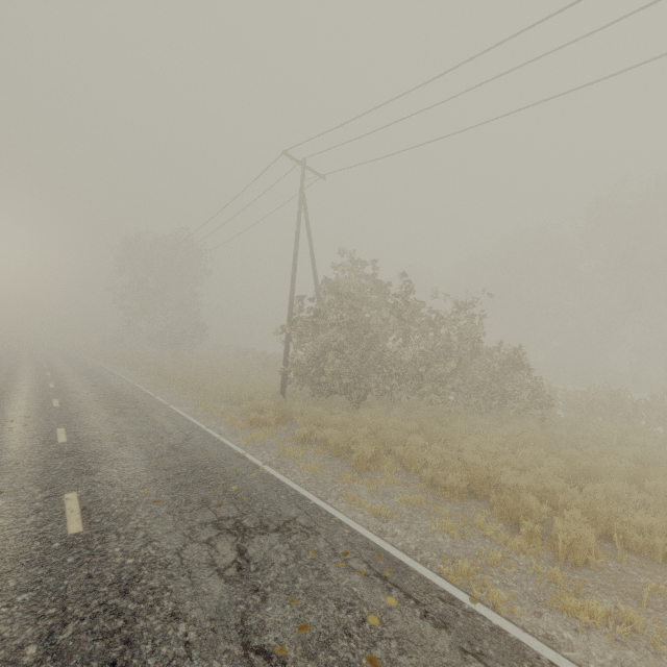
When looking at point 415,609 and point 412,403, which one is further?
point 412,403

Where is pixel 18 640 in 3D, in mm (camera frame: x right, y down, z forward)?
(-3037, 2957, 3213)

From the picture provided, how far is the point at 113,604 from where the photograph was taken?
3.66m

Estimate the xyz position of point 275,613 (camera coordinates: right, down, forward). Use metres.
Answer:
(-0.64, 3.08, 3.67)

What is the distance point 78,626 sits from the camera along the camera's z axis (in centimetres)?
338

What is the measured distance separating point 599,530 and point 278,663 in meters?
5.68

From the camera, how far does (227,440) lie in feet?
32.2

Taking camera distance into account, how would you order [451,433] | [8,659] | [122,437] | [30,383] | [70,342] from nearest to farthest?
[8,659] < [122,437] < [451,433] < [30,383] < [70,342]

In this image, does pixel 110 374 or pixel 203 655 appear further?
pixel 110 374

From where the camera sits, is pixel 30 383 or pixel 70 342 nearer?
pixel 30 383

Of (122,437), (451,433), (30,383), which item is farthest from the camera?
(30,383)

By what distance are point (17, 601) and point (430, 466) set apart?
7824 mm

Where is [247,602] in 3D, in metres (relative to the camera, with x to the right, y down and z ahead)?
(-0.98, 3.06, 3.79)

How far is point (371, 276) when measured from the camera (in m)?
16.8

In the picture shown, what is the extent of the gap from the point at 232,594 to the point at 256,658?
0.88 m

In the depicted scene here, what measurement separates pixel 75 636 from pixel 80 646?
0.17 meters

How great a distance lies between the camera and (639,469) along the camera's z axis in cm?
885

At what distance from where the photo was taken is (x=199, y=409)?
14203 mm

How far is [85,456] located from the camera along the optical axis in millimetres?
7766

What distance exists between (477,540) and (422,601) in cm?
214

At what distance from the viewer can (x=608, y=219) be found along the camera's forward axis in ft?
93.7

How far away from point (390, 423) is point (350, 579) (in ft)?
26.2
